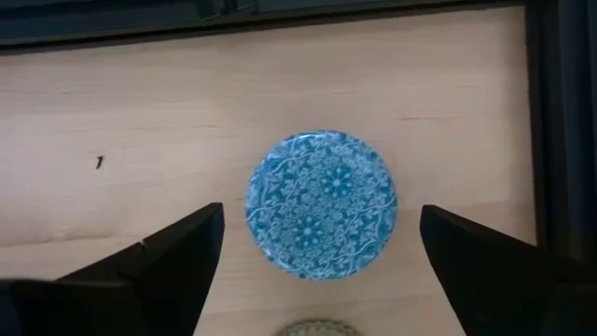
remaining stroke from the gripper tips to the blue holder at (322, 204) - 13 mm
